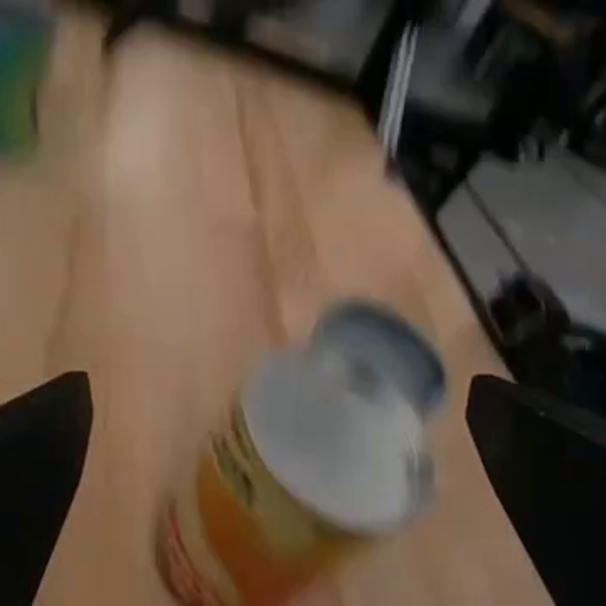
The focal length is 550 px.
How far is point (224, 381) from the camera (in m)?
0.298
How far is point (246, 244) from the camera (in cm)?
40.1
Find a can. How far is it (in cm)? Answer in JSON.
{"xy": [312, 477], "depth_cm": 15.2}
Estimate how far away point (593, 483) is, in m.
0.075
